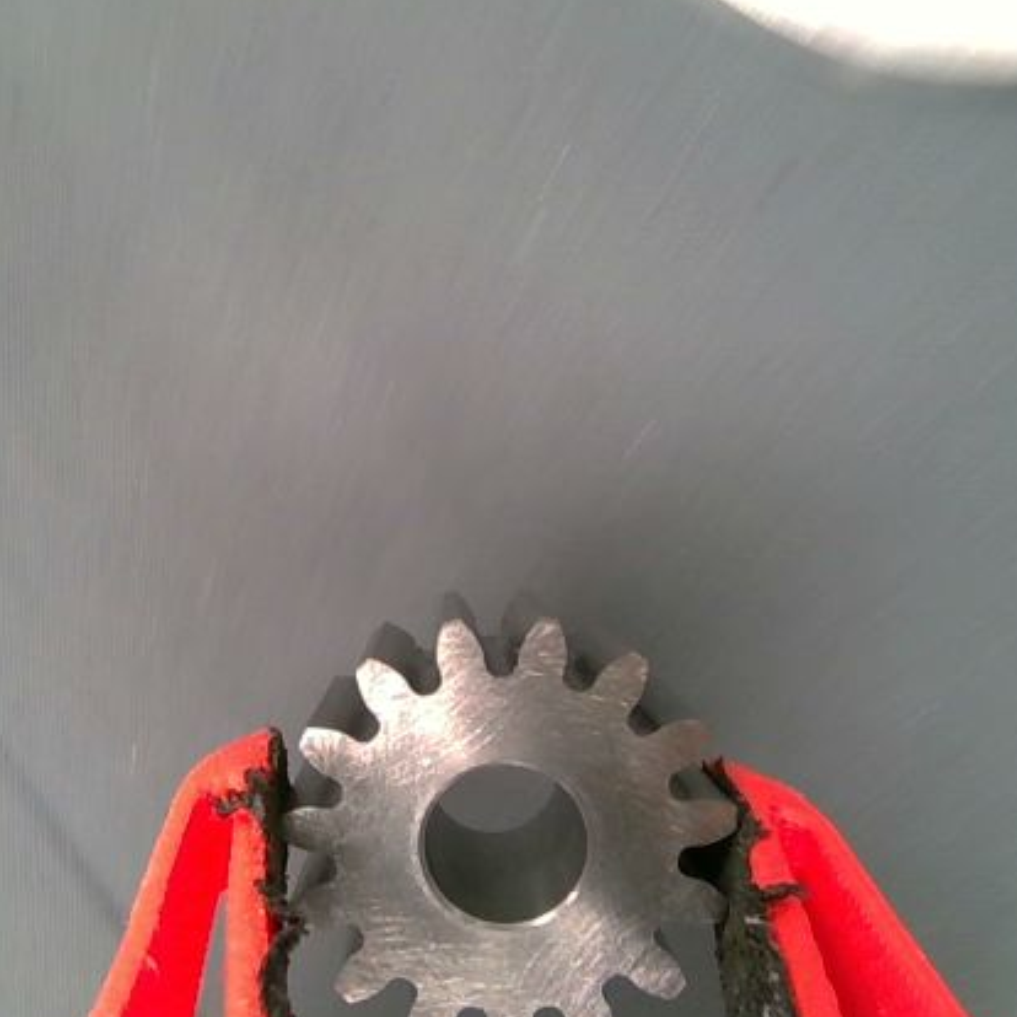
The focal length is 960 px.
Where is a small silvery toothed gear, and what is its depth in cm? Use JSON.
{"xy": [509, 924], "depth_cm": 8.4}
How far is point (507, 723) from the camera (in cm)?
8.3
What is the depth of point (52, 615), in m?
0.143
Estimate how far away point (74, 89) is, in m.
0.143
